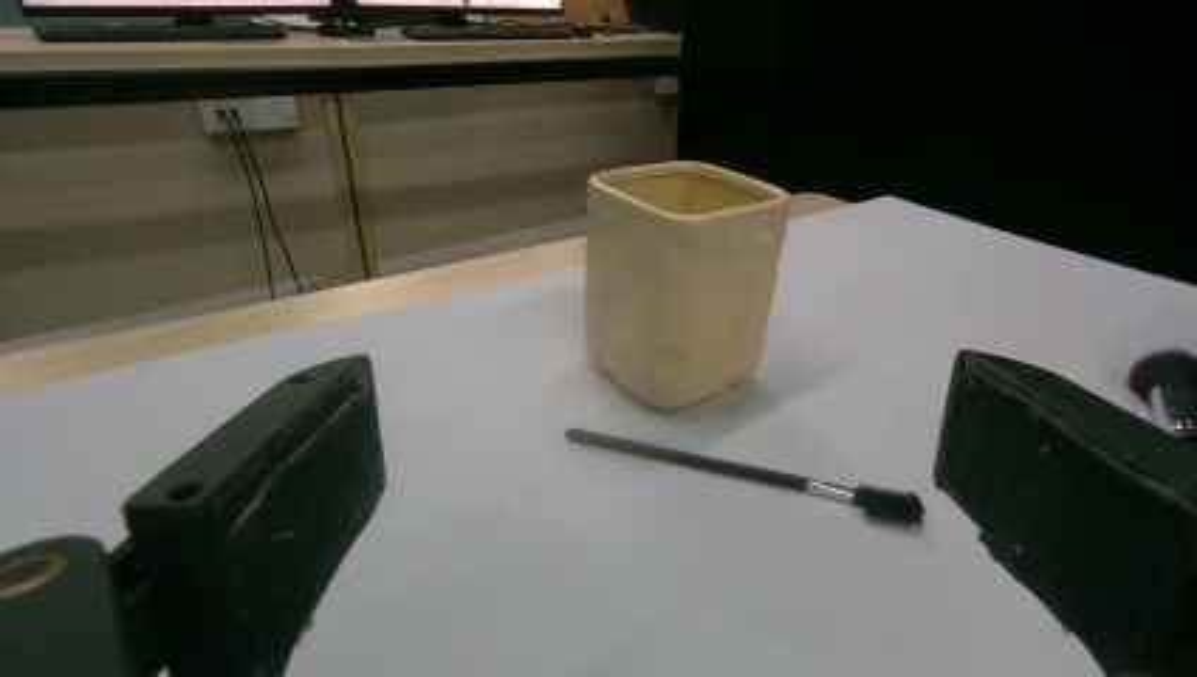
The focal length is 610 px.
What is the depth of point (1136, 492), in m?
0.062
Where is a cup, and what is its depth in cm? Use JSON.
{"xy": [687, 218], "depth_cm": 26.4}
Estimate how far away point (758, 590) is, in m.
0.228
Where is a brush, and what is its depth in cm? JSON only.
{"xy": [890, 506], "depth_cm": 26.5}
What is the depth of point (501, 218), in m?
1.649
